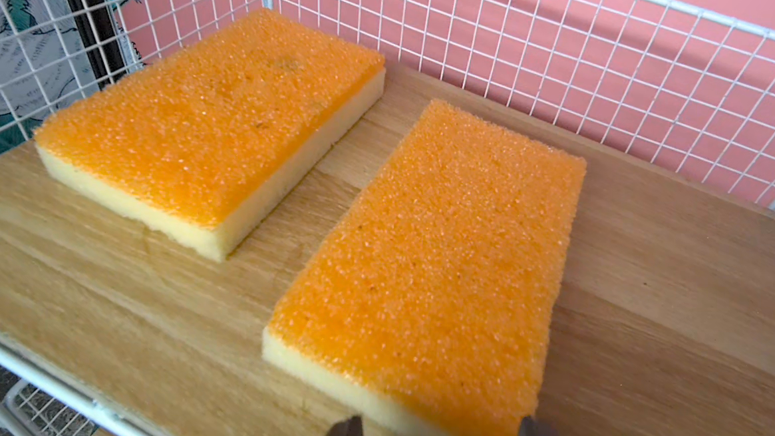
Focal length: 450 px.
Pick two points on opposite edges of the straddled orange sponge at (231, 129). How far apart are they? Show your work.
True size ≈ 7.1 cm
Opposite edges: (160, 61), (292, 188)
Size in the image = √((292 − 160)² + (188 − 61)²) = 183 px
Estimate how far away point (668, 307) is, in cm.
16.2
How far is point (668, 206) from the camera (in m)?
0.203
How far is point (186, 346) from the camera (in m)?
0.121
